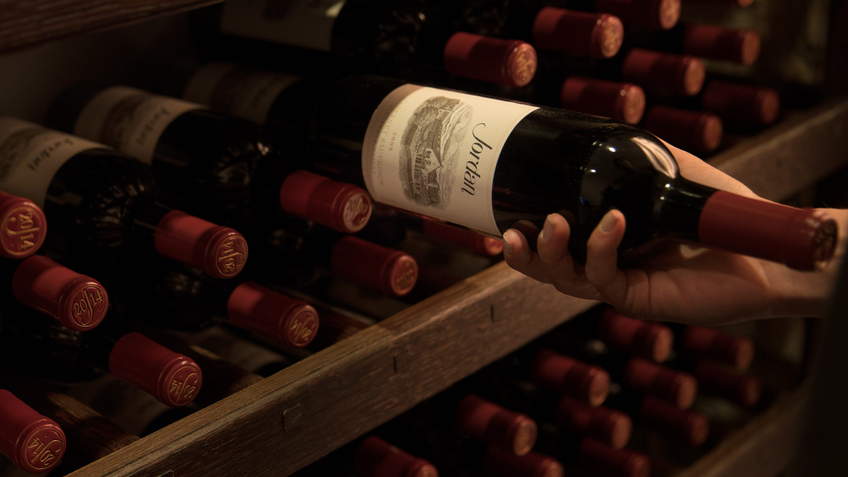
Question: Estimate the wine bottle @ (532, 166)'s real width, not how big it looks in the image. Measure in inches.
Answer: Approximately 2.8 in

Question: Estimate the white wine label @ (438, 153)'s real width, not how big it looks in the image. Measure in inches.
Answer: Approximately 3.1 in

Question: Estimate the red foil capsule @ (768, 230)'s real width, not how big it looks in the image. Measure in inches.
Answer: Approximately 1.1 in

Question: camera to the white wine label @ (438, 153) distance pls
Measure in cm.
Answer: Approximately 72.0 cm

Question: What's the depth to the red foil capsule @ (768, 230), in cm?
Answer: Approximately 62.3 cm

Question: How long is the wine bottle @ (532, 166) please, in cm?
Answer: Approximately 29.6 cm

